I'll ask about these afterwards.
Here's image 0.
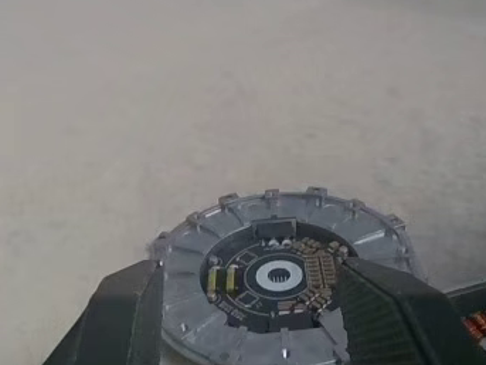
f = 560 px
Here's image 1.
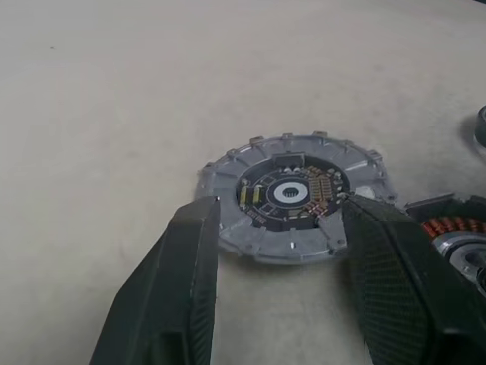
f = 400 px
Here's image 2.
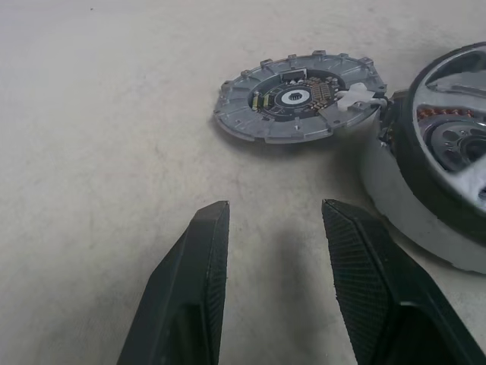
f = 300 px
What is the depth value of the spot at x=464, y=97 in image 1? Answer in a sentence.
The camera is 0.277 m from the spot at x=464, y=97 in image 1.
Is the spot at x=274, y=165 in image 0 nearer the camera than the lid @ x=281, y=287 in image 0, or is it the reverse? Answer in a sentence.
I'd say the lid @ x=281, y=287 in image 0.
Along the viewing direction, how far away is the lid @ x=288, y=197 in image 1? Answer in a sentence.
The lid @ x=288, y=197 in image 1 sits about 0.163 m away.
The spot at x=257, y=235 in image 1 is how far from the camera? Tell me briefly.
About 0.141 m from the camera.
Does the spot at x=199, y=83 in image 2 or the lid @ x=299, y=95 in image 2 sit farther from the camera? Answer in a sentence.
The farther one is the spot at x=199, y=83 in image 2.
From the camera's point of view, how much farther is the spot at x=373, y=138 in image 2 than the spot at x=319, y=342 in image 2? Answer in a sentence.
The gap is 0.032 m.
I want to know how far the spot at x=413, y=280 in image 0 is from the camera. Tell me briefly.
Approximately 0.088 m.
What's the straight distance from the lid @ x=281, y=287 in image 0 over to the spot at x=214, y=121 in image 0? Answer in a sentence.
It's about 0.128 m.
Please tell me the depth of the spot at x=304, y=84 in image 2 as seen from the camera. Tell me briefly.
Depth: 0.159 m.
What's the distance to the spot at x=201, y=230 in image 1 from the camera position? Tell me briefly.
Close to 0.080 m.
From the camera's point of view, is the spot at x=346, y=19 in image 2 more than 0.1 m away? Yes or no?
Yes.
